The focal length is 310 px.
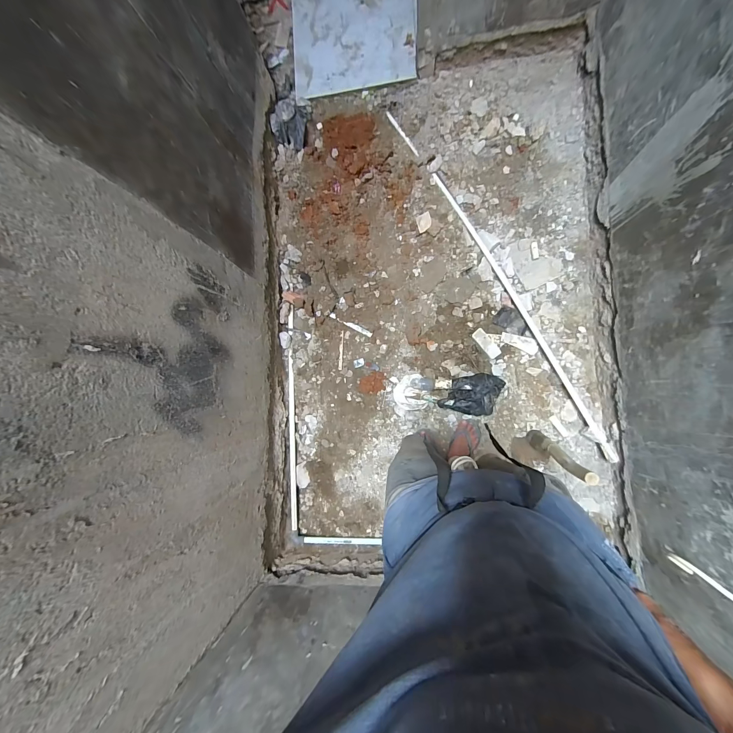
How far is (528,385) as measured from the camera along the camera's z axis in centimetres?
135.3

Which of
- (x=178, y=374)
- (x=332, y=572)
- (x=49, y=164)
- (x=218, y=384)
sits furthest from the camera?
(x=332, y=572)

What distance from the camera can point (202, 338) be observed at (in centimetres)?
95.9

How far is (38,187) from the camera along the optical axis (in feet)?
1.814

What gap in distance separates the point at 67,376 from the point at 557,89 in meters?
2.104

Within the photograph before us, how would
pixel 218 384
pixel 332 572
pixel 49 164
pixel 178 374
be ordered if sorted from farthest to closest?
pixel 332 572 > pixel 218 384 > pixel 178 374 > pixel 49 164

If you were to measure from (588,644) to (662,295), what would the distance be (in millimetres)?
1077

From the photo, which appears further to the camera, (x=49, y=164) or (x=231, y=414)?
(x=231, y=414)

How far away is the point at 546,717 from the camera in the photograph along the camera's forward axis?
0.175 m

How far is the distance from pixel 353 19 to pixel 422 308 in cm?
156.5

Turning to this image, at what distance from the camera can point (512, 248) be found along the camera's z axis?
1411 mm

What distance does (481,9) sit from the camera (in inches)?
48.83

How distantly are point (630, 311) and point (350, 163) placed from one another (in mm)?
1412

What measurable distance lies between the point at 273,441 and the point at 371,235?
1.121m

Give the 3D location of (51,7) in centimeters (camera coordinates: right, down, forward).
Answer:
(-59.3, -67.6, 58.1)

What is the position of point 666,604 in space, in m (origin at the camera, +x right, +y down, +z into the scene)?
(0.925, 0.733, 0.952)

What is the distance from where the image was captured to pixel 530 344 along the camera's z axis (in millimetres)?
1353

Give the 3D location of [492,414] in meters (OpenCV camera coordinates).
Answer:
(0.550, 0.211, 1.352)

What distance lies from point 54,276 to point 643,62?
1.740 metres

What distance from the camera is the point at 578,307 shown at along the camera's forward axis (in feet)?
4.410

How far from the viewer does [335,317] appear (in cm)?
152.7

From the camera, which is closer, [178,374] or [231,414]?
[178,374]
